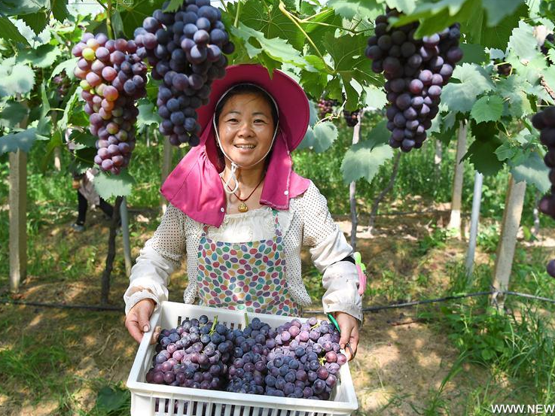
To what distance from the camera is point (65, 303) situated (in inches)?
141

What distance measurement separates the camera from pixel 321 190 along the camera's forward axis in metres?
5.71

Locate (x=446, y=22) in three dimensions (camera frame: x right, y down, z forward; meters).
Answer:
(0.21, -0.23, 0.66)

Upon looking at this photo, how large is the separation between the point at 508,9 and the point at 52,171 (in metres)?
6.83

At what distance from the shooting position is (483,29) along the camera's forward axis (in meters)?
1.26

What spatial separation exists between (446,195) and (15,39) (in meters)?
4.93

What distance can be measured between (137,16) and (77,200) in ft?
15.5

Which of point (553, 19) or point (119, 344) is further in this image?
point (119, 344)

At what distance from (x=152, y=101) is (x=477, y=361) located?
2237 mm

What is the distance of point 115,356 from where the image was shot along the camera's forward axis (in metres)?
3.08

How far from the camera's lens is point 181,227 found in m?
1.86

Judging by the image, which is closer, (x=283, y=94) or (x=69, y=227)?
(x=283, y=94)

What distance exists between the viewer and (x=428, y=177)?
5867 millimetres

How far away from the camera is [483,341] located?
3069 mm

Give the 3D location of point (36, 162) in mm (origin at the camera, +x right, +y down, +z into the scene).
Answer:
(-3067, -575, 6706)

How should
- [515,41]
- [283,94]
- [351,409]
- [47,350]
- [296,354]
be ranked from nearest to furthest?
[351,409], [296,354], [283,94], [515,41], [47,350]

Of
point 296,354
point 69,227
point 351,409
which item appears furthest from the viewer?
point 69,227

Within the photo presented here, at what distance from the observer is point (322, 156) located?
6898 mm

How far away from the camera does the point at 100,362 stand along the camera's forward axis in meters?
3.02

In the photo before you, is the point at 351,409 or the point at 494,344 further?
the point at 494,344

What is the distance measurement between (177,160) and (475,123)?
3.68 metres

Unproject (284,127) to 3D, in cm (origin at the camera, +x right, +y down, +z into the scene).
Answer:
(2, -28, 186)

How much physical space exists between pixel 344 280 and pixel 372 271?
2497 mm
